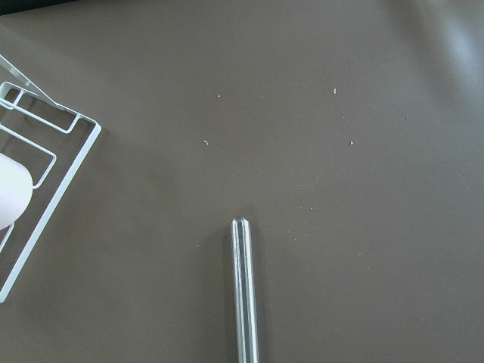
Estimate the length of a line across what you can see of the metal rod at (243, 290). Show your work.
Actual size ≈ 2.2 cm
Endpoints: (234, 291), (254, 289)
Size in the image = √((254 - 234)² + (291 - 289)²) = 20 px
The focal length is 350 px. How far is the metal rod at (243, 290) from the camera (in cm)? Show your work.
Depth = focal length × actual size / size in the image = 350 × 2.2 / 20 = 38.5 cm
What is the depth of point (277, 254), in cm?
39.9
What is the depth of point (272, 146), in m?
0.428
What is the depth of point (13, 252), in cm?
38.9
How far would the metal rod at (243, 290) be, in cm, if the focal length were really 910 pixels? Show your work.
Depth = focal length × actual size / size in the image = 910 × 2.2 / 20 = 100.1 cm
